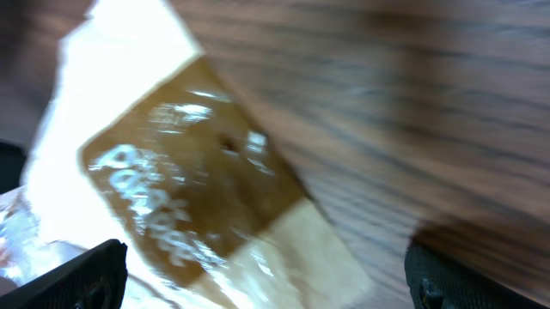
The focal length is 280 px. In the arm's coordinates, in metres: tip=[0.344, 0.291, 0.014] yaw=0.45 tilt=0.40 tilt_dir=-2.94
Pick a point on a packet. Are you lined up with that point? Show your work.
Packet: pixel (157, 172)
Where the gripper would land: (291, 225)
Offset right in the picture ~ -0.058 m
Offset up in the picture ~ 0.016 m
Picture right, in the arm's axes = (cos(yaw), sin(yaw)) = (cos(0.45), sin(0.45)) = (0.900, 0.435)
Picture up, in the arm's axes = (-sin(yaw), cos(yaw)) = (-0.435, 0.900)
Move = offset right * picture right + offset up * picture up = -0.058 * (0.900, 0.435) + 0.016 * (-0.435, 0.900) = (-0.059, -0.011) m
Goal = tip + move = (0.344, 0.291) + (-0.059, -0.011) = (0.285, 0.280) m
Length of the move = sqrt((-0.059)**2 + (-0.011)**2) = 0.060 m
Lined up (within 0.02 m)? 0.060 >= 0.02, so no
